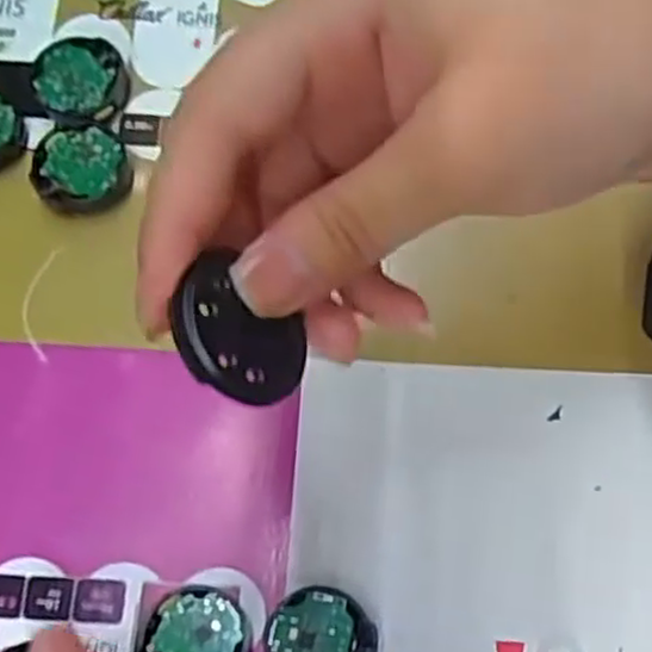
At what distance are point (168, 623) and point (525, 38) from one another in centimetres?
17.9

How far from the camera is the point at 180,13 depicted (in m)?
0.316

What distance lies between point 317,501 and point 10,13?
207mm

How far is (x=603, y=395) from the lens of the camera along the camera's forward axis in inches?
10.24

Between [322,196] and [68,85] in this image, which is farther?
[68,85]

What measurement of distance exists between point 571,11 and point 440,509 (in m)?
0.150

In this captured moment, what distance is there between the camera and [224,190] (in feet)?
0.504

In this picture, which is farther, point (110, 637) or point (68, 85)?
point (68, 85)

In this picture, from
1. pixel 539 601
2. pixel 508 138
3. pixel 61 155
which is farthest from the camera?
pixel 61 155

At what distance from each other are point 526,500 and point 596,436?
3.0 centimetres

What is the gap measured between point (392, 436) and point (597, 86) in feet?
0.440

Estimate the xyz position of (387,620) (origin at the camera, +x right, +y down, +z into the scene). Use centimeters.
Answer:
(1.8, 8.6, 24.3)

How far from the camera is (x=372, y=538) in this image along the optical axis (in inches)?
9.85

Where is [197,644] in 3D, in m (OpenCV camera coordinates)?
(-0.036, 0.089, 0.236)

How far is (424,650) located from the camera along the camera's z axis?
0.241 metres

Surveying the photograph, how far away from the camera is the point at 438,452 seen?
258 mm

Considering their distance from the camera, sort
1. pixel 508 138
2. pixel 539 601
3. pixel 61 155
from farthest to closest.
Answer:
pixel 61 155 > pixel 539 601 > pixel 508 138

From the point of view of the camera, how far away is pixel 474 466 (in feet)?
0.842

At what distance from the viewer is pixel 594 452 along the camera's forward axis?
10.02 inches

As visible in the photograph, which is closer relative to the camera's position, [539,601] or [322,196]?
[322,196]

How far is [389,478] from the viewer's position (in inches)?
10.05

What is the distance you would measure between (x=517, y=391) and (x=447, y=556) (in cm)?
5.6

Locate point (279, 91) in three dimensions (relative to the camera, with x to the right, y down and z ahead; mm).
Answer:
(-8, -40, 150)
